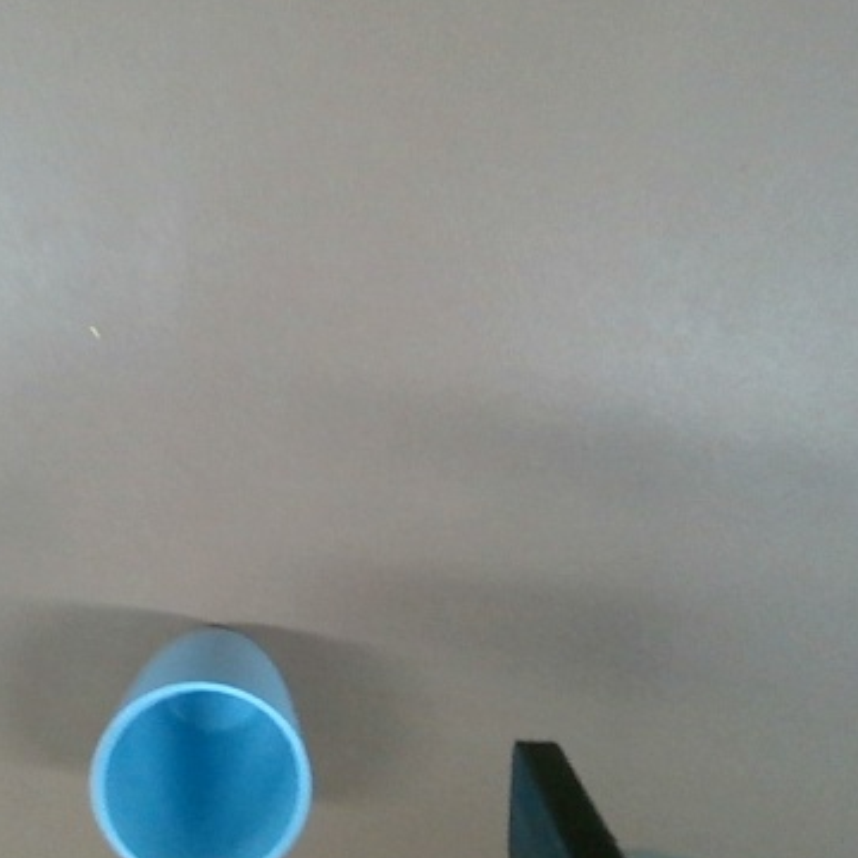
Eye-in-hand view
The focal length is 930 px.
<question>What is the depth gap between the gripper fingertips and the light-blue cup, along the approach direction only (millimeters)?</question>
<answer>235 mm.</answer>
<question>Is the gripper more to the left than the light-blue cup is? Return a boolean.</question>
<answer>False</answer>
